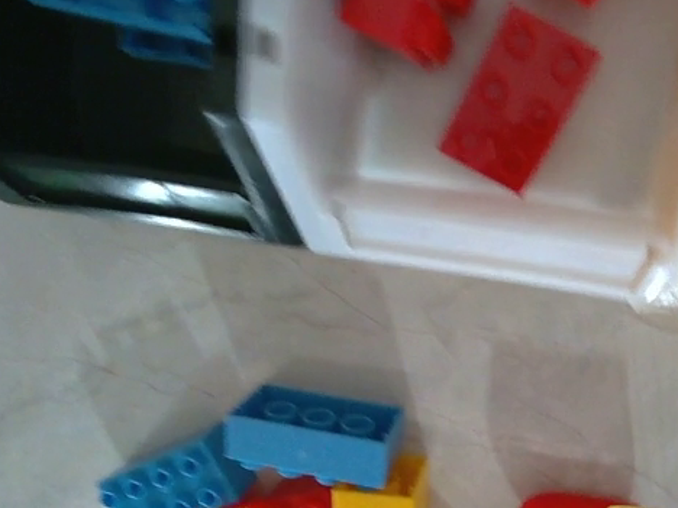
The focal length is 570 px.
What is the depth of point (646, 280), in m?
0.165
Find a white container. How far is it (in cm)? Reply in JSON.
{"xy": [670, 152], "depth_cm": 18.4}
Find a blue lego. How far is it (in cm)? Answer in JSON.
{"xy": [296, 432], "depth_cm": 21.2}
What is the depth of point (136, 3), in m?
0.163
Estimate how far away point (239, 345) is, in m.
0.242
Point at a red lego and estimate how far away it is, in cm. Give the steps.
Position in the image: (535, 70)
Opposite edges: (474, 76), (562, 124)
Size in the image = √((562 - 474)² + (124 - 76)²) = 100 px
True size ≈ 3.1 cm
Distance = focal length × true size / size in the image = 570 × 3.1 / 100 = 17.7 cm
